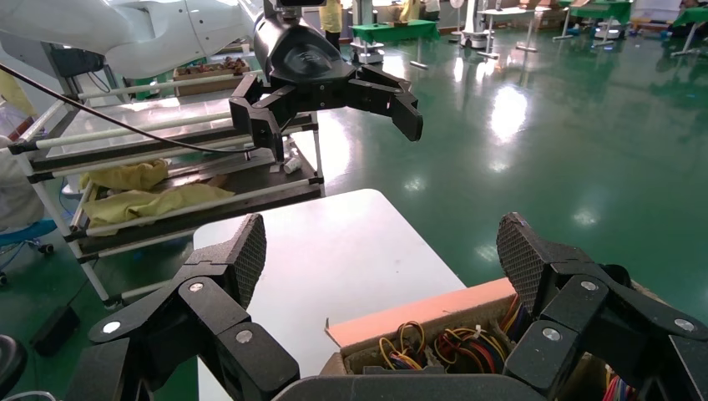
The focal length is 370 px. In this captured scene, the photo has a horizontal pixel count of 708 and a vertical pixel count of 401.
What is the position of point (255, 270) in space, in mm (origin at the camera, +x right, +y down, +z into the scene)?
(-37, 24, 135)

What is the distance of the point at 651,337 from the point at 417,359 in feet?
1.073

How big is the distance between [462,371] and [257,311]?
1.537 feet

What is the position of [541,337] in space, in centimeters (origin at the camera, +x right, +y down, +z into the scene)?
(4.0, 2.9, 7.8)

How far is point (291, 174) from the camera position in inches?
72.49

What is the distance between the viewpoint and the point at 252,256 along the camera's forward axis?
13.2cm

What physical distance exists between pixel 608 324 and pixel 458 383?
0.055 m

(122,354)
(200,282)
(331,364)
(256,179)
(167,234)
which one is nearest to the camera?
(122,354)

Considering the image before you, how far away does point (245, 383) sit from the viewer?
0.074 meters

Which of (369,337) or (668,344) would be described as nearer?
(668,344)

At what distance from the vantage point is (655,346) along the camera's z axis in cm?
8.7

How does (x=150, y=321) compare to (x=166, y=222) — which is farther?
(x=166, y=222)

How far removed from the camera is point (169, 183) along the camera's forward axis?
178.7cm

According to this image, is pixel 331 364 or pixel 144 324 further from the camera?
pixel 331 364

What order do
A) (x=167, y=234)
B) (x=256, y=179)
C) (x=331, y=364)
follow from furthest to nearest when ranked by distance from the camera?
(x=256, y=179)
(x=167, y=234)
(x=331, y=364)

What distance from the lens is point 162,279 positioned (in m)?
1.746

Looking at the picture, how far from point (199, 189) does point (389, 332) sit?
140.7cm

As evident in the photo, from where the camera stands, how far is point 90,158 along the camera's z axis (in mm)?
1241

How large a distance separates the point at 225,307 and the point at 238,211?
1629 millimetres

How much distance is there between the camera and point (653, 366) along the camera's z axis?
0.287 ft

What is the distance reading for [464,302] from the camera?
44.9 centimetres

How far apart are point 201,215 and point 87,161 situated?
1.539 ft

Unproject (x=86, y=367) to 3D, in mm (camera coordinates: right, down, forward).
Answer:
(-55, 33, 74)
